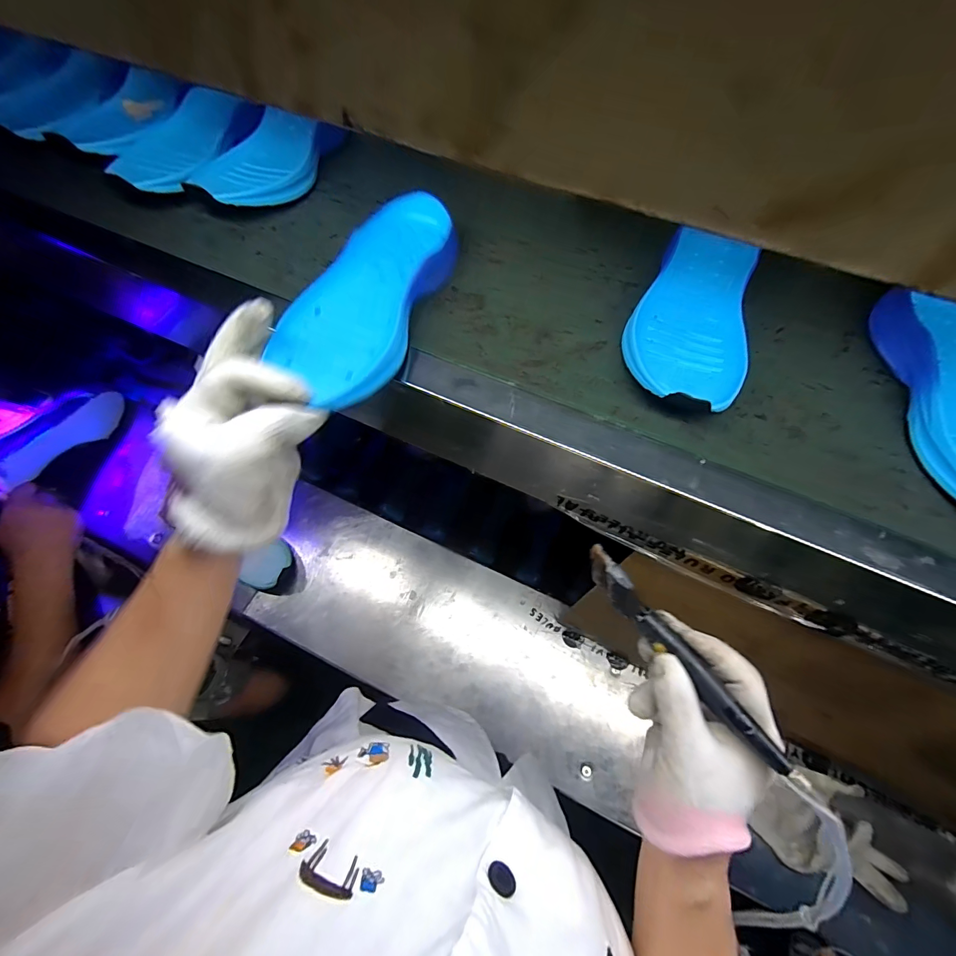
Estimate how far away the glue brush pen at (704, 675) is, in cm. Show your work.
Edges: (590, 556), (787, 776)
Physical size across the view: about 18.1 cm
Size in pixels = sqrt((787 - 590)^2 + (776 - 556)^2) = 295 px
Focal length: about 410 px
Depth = focal length * physical size / size in pixels = 410 * 18.1 / 295 = 25.2 cm
